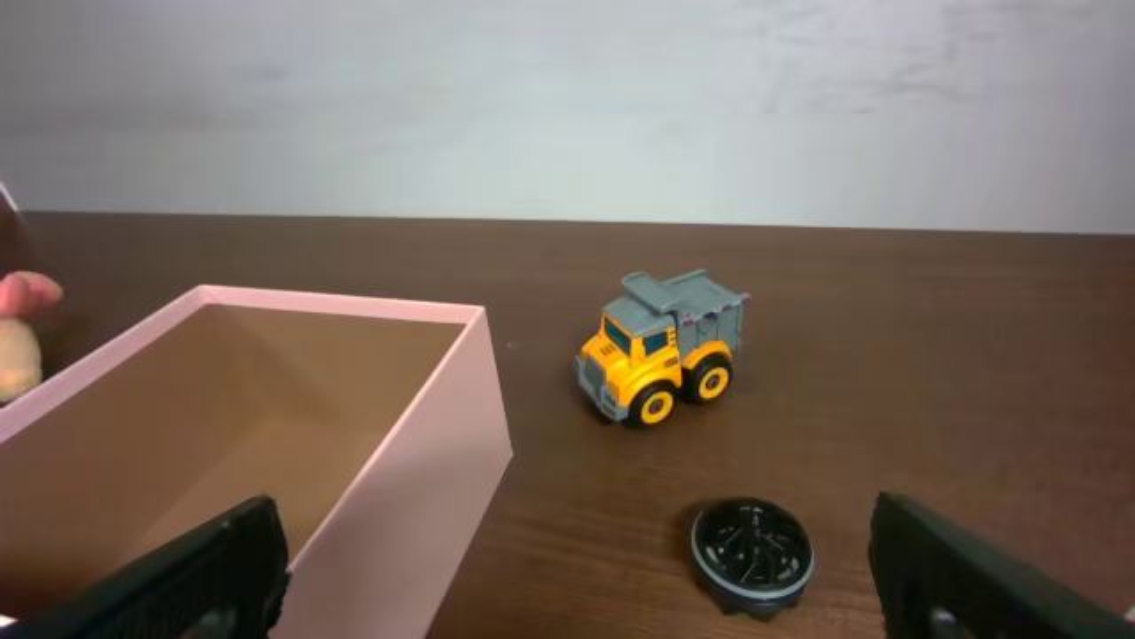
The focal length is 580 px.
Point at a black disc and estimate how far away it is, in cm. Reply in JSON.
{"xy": [751, 551], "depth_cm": 25.1}
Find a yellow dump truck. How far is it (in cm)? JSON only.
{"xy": [660, 347], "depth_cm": 33.9}
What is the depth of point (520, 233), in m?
0.63
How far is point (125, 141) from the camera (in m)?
0.76
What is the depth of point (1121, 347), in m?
0.39
